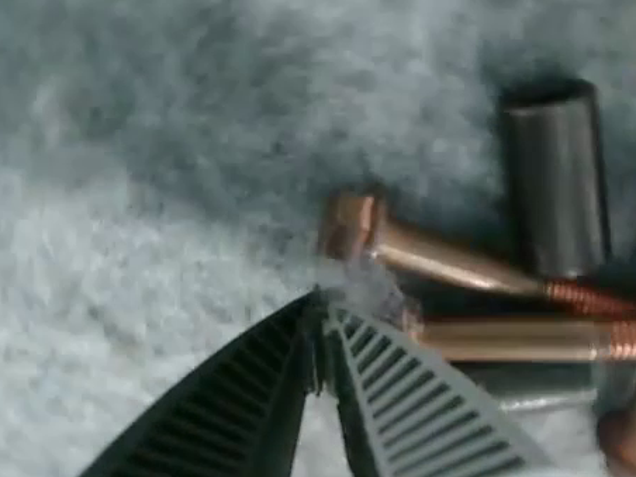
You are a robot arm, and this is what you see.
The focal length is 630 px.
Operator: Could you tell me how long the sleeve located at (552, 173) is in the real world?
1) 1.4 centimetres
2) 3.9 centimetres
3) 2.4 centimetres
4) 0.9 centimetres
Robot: 2)
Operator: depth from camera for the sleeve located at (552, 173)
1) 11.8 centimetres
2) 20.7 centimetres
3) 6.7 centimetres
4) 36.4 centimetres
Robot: 1)
